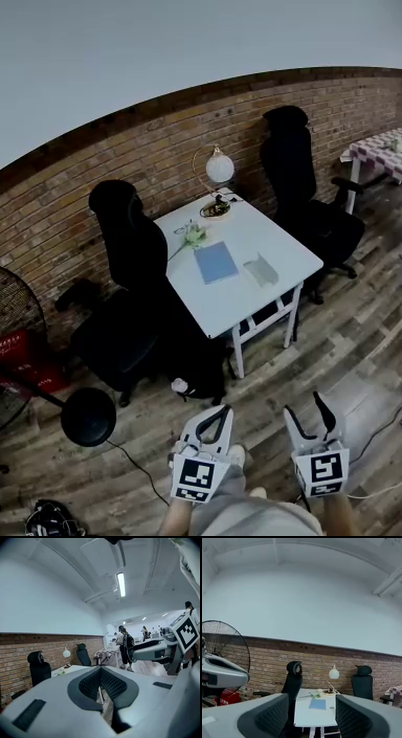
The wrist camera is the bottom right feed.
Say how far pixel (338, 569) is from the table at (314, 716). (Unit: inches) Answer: 96.1 inches
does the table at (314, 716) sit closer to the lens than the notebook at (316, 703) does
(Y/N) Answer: Y
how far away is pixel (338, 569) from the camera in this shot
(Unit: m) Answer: 1.628 metres
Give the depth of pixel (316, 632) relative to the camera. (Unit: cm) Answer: 130.2 centimetres
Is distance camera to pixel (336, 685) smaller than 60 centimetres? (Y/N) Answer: N
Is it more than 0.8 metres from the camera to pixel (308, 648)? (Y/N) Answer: Y
